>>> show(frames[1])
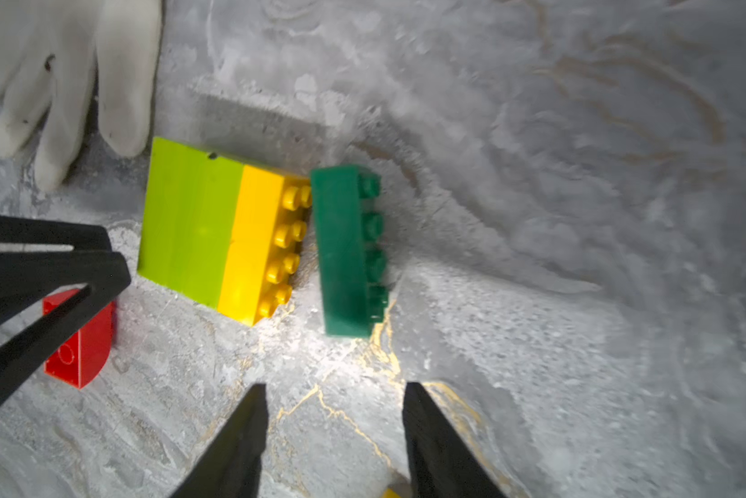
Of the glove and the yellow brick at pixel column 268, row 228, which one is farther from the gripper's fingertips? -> the glove
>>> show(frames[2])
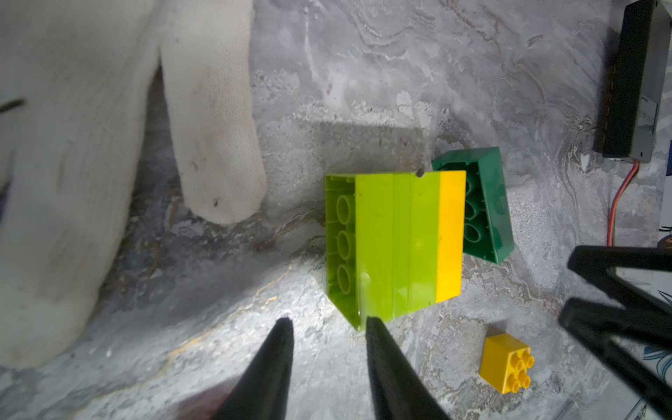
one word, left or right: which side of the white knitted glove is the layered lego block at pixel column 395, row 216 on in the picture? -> right
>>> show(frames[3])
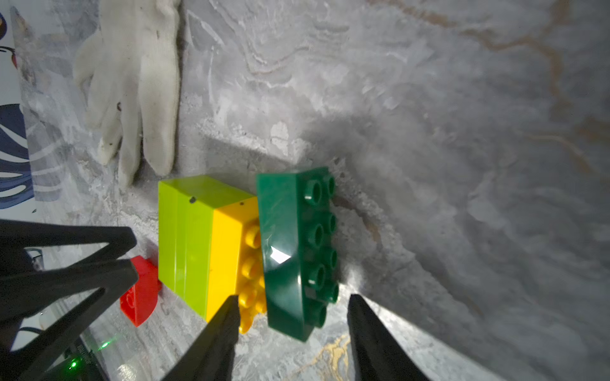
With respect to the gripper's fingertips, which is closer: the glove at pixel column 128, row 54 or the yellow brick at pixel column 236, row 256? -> the yellow brick
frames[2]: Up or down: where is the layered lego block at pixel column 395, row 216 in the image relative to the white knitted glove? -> down
